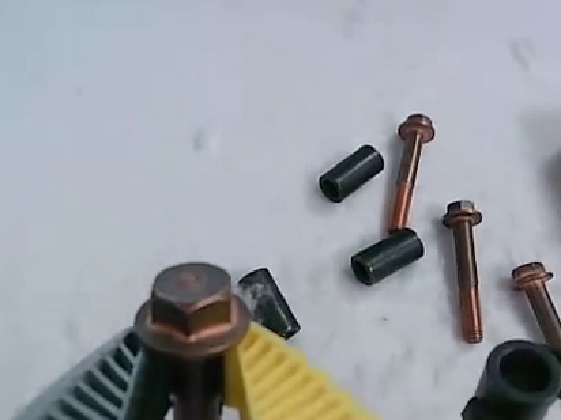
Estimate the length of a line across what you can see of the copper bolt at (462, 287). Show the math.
True size ≈ 7.2 cm
Endpoints: (462, 200), (463, 337)
Apparent size = sqrt((463 - 462)^2 + (337 - 200)^2) = 137 px
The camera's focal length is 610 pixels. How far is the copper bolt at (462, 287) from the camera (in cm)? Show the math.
Depth = focal length * true size / apparent size = 610 * 7.2 / 137 = 32.1 cm
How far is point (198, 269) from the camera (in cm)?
11.4
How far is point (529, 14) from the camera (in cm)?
42.4
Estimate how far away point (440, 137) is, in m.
0.367
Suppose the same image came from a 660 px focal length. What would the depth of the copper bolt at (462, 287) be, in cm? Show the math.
Depth = focal length * true size / apparent size = 660 * 7.2 / 137 = 34.7 cm
